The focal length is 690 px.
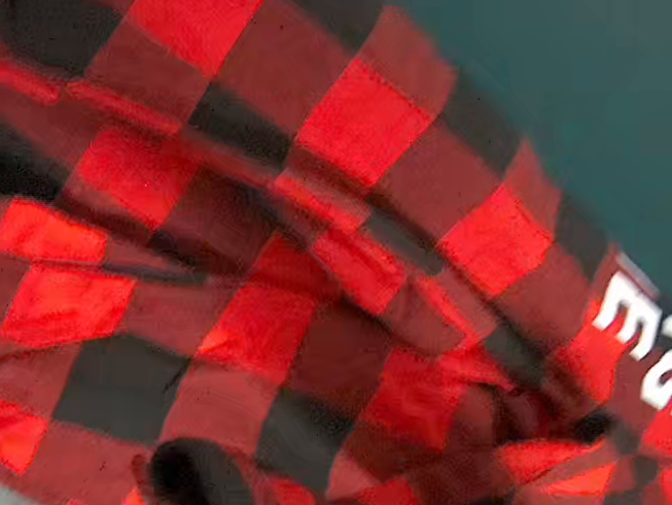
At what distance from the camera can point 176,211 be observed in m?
0.27

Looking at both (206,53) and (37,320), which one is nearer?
(37,320)

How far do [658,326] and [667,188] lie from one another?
6.4 centimetres

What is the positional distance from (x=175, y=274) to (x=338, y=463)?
0.10 m

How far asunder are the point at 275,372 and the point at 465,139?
118mm

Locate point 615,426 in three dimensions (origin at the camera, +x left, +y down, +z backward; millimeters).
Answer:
(-131, 80, -345)

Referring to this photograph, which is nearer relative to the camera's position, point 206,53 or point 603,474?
point 206,53

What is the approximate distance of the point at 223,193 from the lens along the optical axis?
11.03 inches

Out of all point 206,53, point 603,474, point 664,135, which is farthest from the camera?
point 664,135

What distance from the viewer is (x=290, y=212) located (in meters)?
0.28

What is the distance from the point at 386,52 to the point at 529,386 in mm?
154

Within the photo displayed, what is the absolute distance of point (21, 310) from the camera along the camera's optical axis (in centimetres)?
23.8

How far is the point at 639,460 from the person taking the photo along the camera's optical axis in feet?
1.20

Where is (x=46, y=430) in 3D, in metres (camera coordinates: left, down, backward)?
(0.107, 0.061, -0.236)

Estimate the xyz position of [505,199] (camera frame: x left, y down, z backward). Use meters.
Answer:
(-0.068, -0.018, -0.311)

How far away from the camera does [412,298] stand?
0.30 metres

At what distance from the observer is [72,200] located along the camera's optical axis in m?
0.26

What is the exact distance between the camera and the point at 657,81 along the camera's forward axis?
374 mm

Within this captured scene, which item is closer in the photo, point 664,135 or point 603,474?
point 603,474

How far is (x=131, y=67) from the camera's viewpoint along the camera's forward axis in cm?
26.2

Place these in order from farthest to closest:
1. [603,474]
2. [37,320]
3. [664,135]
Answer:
[664,135], [603,474], [37,320]

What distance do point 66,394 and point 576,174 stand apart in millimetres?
253

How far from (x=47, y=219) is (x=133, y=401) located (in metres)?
0.07
